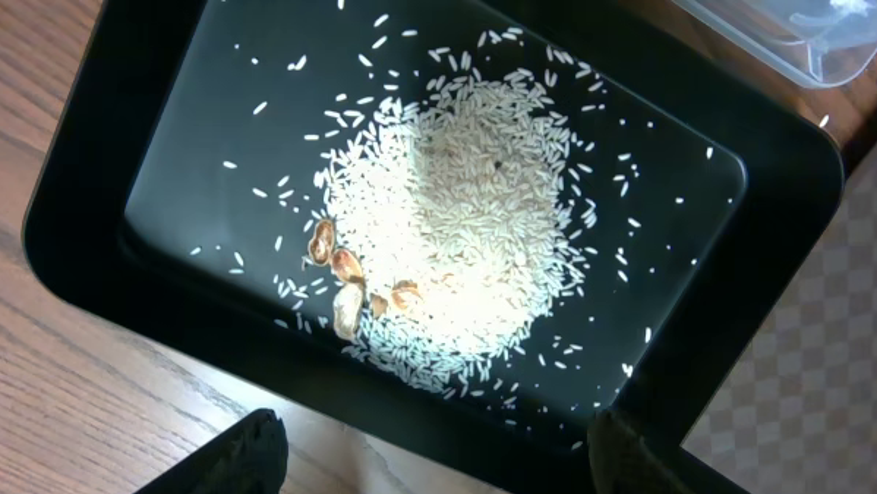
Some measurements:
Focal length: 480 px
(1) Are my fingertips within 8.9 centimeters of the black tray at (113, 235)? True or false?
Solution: false
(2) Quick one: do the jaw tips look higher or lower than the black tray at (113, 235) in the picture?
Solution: lower
